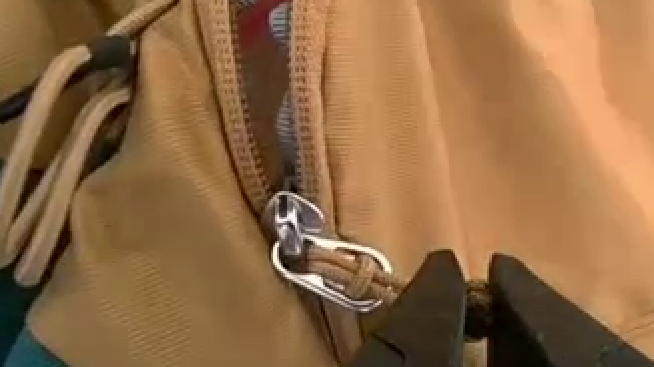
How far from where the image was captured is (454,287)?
88 mm

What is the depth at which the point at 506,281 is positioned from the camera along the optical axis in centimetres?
9.0

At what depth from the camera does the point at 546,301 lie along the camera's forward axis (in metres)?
0.082

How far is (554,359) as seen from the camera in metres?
0.066

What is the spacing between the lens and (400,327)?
0.076 meters

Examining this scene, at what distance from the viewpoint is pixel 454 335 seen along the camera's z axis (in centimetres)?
7.4

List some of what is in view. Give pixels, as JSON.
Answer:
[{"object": "looped tan cord", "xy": [47, 155]}, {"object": "zip", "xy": [301, 115]}]

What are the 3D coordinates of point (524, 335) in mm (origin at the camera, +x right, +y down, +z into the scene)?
(23, 18, 74)

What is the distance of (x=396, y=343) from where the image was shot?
72 millimetres

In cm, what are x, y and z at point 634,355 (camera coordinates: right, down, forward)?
(3.3, 1.9, 6.7)

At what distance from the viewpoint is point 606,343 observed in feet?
0.229
